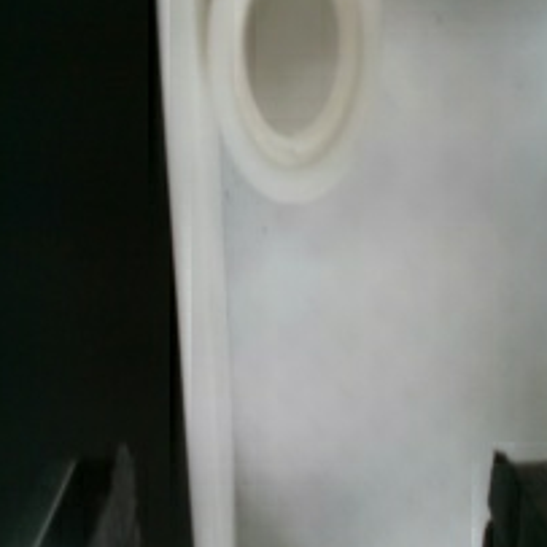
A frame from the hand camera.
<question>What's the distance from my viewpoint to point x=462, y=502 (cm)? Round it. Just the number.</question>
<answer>12</answer>
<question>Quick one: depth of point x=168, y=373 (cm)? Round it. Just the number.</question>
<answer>12</answer>
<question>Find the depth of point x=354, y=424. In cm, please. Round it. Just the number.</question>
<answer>12</answer>
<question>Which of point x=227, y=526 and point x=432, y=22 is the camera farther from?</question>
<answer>point x=227, y=526</answer>
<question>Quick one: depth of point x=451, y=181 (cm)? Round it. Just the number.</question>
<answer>11</answer>
